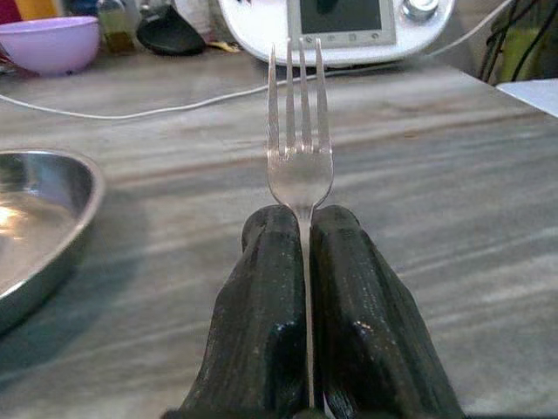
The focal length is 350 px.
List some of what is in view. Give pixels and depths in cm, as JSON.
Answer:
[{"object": "fork", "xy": [301, 175], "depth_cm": 12.3}]

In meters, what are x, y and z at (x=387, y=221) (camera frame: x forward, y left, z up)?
(0.177, -0.054, -0.009)

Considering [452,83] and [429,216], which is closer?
[429,216]

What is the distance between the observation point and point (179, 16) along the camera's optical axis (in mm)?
541

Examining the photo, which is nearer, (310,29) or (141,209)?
(141,209)

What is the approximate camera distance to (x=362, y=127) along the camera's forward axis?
277mm

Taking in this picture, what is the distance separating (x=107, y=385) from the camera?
116mm

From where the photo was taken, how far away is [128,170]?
0.239m

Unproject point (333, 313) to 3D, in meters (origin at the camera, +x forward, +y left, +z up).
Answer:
(0.063, -0.010, -0.020)

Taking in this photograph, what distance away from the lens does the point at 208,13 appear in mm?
583

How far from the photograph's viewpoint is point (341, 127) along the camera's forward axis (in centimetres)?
27.8

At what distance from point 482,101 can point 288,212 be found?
0.286m

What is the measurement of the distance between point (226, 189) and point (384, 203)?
91 millimetres

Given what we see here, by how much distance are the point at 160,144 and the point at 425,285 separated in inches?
8.39

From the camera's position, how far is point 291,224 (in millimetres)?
88

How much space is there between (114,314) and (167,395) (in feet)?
0.144

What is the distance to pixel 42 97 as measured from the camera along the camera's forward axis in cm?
39.9

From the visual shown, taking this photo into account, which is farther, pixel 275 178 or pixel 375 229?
pixel 375 229
